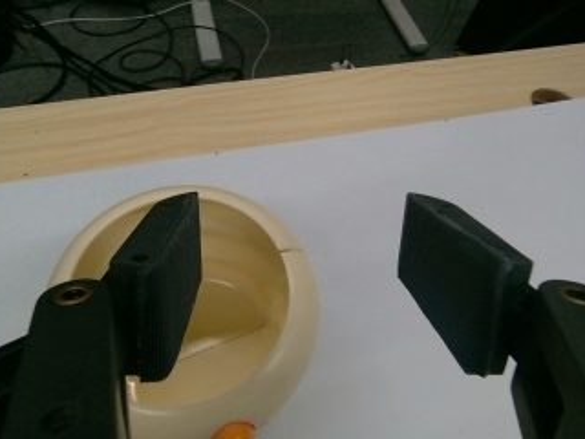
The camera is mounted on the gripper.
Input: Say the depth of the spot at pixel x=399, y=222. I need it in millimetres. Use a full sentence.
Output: Measured from the camera, the spot at pixel x=399, y=222 is 286 mm away.
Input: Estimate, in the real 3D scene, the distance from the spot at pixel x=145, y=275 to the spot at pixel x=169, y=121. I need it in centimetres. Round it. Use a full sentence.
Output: The direct distance between the spot at pixel x=145, y=275 and the spot at pixel x=169, y=121 works out to 29 cm.
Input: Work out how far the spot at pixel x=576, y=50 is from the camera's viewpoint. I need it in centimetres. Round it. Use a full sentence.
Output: The camera sees the spot at pixel x=576, y=50 at a depth of 46 cm.
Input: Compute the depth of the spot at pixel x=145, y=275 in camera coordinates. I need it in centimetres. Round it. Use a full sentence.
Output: Relative to the camera, the spot at pixel x=145, y=275 sits at a depth of 7 cm.
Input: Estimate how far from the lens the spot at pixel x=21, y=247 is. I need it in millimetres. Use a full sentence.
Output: In camera coordinates, the spot at pixel x=21, y=247 has a depth of 239 mm.
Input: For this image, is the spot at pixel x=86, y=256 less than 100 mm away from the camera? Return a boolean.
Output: False
